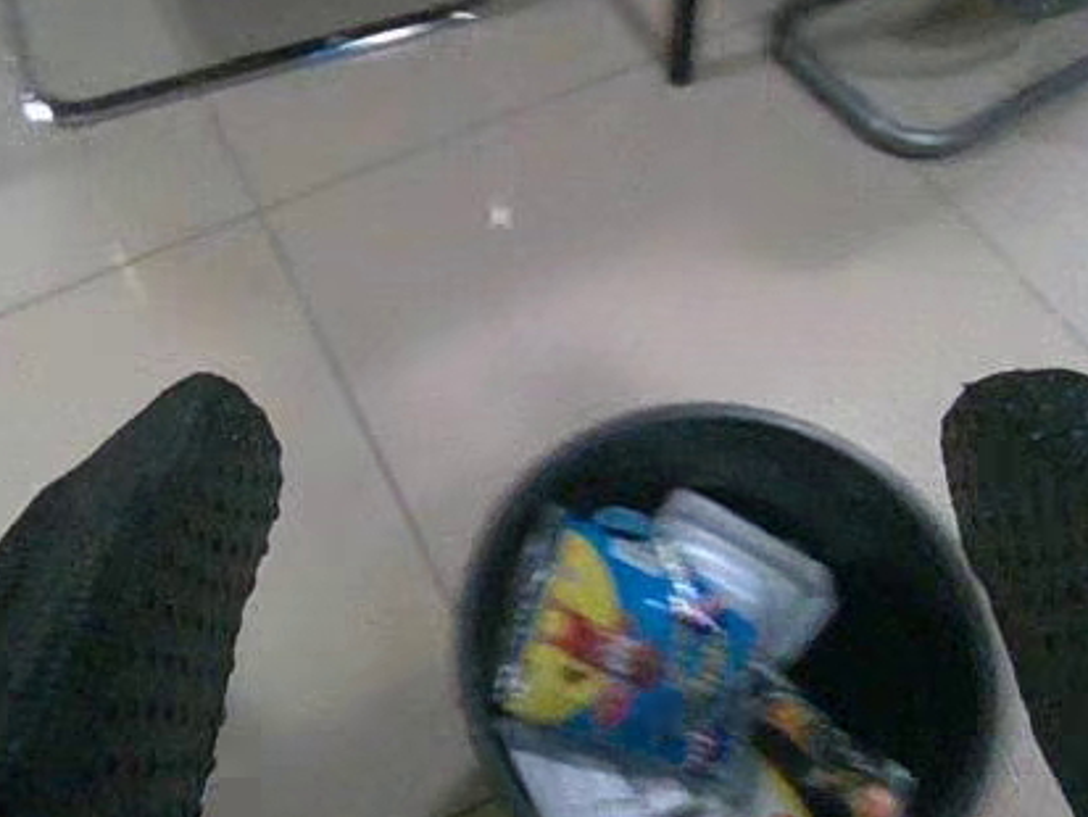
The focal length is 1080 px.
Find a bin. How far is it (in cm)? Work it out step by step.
Position in the image: (507, 581)
Endpoints: (459, 674), (989, 674)
Size in the image = 989 - 459 = 530 px
Physical size: about 23.7 cm
Depth = focal length * physical size / size in the image = 1080 * 23.7 / 530 = 48.3 cm
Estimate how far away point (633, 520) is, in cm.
57.7
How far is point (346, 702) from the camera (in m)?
0.71
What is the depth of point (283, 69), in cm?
104.3
